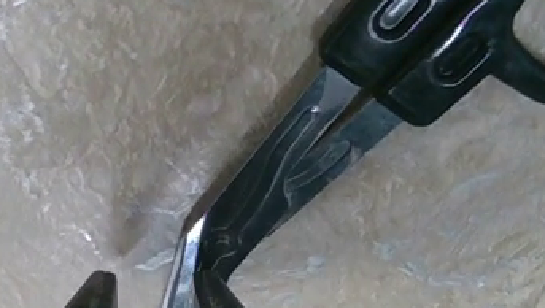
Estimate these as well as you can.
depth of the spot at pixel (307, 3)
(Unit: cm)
12.2 cm
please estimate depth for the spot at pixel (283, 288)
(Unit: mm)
158 mm
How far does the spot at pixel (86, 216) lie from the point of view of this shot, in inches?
5.7 in
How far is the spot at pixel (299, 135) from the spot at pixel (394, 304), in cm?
5.3 cm
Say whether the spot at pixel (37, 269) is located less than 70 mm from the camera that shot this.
nope
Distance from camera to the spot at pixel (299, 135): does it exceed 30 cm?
nope
